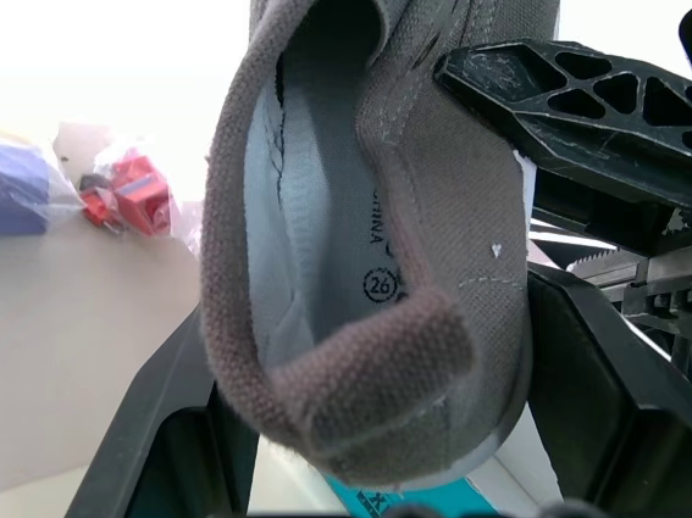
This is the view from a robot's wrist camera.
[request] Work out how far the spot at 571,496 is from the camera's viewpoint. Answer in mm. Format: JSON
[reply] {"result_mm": 73}
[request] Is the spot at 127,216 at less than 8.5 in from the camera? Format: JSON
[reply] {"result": false}
